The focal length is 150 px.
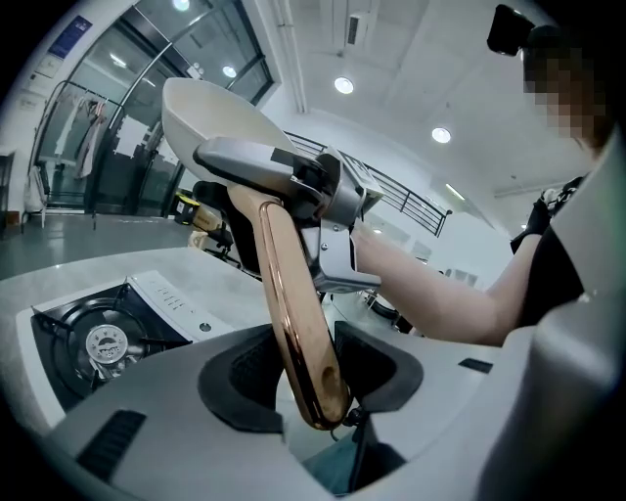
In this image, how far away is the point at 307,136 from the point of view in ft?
12.946

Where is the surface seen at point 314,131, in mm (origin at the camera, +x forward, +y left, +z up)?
(3930, -162, 3827)

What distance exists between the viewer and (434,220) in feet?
13.464

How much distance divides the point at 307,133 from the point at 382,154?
96.83 inches

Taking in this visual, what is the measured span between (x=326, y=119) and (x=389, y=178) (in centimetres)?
280.4

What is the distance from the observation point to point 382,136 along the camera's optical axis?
3.708 m

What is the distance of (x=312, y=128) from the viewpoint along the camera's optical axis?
392.2cm

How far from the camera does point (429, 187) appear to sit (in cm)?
391.7

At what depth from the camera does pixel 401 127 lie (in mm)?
3438

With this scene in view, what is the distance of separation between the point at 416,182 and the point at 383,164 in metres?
1.233

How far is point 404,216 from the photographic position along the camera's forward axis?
13.449 ft

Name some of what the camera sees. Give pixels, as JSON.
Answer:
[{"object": "handle", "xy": [292, 303]}, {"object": "burner", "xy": [105, 342]}]

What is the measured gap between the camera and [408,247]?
420.1cm

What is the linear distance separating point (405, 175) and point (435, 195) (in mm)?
1337

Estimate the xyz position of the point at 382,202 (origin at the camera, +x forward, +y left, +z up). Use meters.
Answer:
(4.080, -2.228, 1.511)
